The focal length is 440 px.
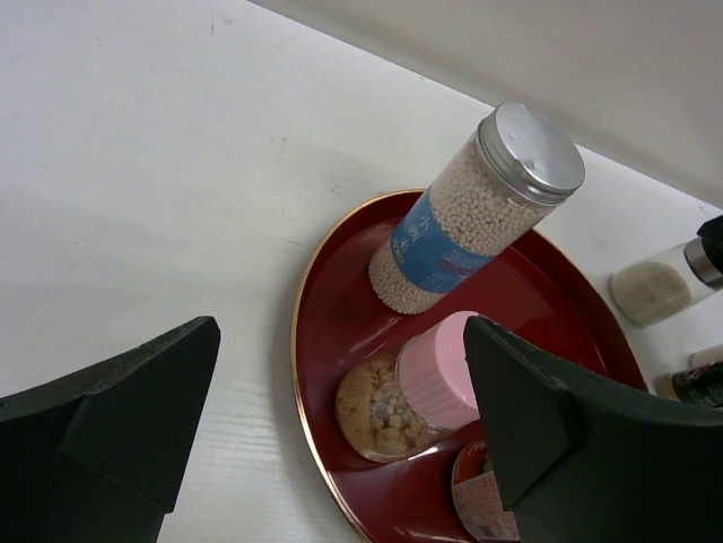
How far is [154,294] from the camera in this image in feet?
0.866

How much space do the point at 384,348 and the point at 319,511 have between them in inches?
4.33

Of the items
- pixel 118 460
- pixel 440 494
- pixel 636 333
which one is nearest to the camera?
pixel 118 460

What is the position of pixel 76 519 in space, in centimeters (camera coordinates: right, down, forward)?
(-5.0, 4.3, 7.8)

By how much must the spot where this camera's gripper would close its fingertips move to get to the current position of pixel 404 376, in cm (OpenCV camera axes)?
(2.9, 2.9, 5.4)

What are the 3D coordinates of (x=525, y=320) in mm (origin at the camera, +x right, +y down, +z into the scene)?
(147, 36, 373)

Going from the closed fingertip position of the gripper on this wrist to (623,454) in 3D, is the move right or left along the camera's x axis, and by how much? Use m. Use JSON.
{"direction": "right", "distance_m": 0.042}

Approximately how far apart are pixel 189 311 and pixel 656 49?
0.548m

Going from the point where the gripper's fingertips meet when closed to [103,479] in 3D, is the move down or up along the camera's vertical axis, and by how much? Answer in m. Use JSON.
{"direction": "down", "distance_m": 0.023}

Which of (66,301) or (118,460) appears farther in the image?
(66,301)

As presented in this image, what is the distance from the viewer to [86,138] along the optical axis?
294 millimetres

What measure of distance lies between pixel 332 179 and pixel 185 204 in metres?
0.121

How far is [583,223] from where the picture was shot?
1.593 ft

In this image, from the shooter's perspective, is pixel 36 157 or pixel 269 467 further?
pixel 36 157

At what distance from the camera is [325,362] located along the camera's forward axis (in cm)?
28.3

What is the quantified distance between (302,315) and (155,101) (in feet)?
0.668

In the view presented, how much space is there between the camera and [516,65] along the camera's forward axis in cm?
50.7

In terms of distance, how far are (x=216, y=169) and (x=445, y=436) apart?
0.790 feet

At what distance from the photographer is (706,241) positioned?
36.9 centimetres

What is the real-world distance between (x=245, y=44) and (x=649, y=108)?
486 mm

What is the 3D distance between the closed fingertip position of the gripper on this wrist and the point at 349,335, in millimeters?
153

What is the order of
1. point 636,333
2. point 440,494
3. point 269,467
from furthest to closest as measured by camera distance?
point 636,333 > point 440,494 > point 269,467

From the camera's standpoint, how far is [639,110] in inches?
21.44

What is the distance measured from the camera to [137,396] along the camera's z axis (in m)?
0.098

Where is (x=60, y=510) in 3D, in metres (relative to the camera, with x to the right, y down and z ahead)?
(-0.050, 0.039, 0.074)

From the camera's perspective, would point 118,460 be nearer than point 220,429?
Yes

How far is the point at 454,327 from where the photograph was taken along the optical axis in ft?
0.645
